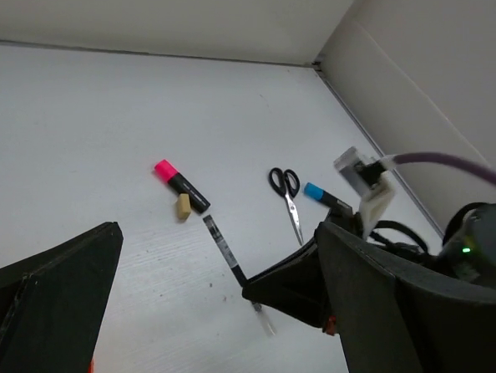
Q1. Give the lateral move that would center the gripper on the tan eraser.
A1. Left: 6 cm

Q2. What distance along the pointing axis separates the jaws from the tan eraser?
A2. About 21 cm

